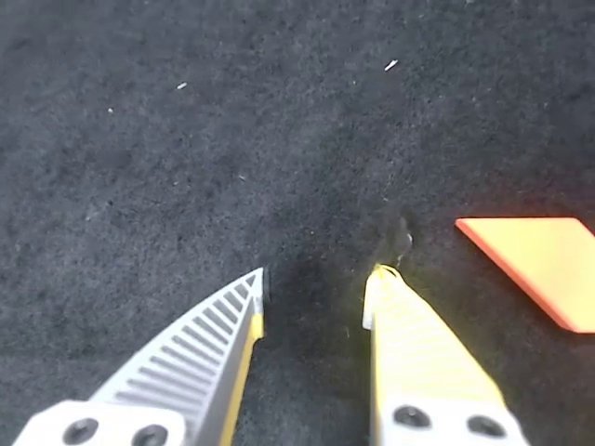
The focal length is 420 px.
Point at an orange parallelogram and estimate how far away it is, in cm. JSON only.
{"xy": [543, 265], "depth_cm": 13.0}
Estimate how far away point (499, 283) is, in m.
0.134
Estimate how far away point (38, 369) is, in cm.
13.8
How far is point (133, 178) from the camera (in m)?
0.135
